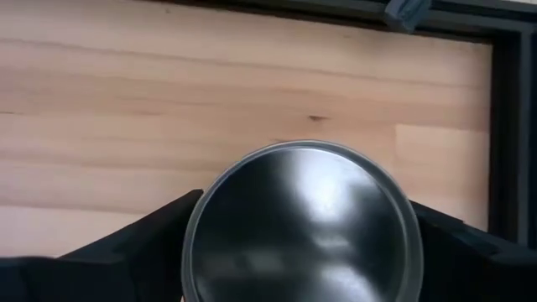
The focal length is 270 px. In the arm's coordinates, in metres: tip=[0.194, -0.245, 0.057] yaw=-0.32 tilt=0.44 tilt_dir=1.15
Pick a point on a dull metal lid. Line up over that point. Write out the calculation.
Dull metal lid: at (303, 220)
Spot straight below the gripper: (292, 198)
Gap right in the picture ~ -0.001 m
Gap up in the picture ~ -0.004 m
Picture right, in the arm's axes = (cos(yaw), sin(yaw)) = (cos(-0.32), sin(-0.32)) = (0.949, -0.315)
Picture up, in the arm's axes = (-sin(yaw), cos(yaw)) = (0.315, 0.949)
Move = gap right * picture right + gap up * picture up = -0.001 * (0.949, -0.315) + (-0.004) * (0.315, 0.949) = (-0.002, -0.003) m
New position = tip + move = (0.194, -0.245) + (-0.002, -0.003) = (0.192, -0.248) m
Length of the move = sqrt((-0.002)**2 + (-0.003)**2) = 0.004 m
Lined up to begin with (within 0.02 m)? 0.004 < 0.02, so yes
